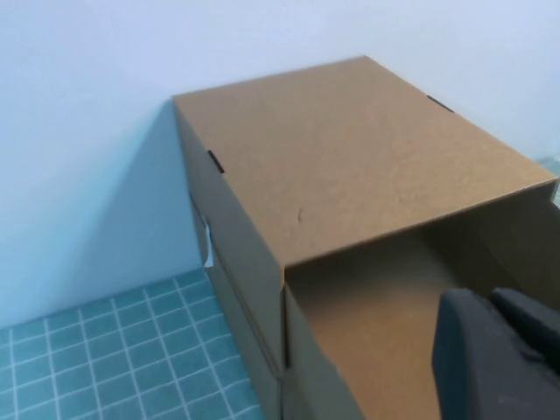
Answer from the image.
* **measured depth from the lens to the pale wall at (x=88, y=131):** 62.2 centimetres
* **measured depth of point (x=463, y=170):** 48.8 centimetres
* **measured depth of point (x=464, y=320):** 10.0 centimetres
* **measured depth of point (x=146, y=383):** 66.1 centimetres
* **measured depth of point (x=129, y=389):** 65.6 centimetres
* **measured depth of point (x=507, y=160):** 49.8 centimetres
